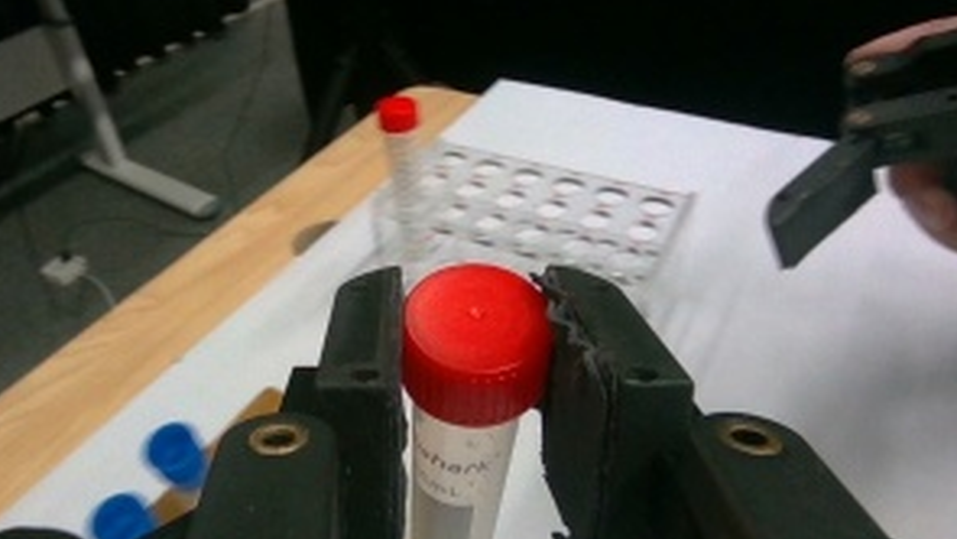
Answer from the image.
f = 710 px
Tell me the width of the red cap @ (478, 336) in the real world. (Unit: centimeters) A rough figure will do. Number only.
2

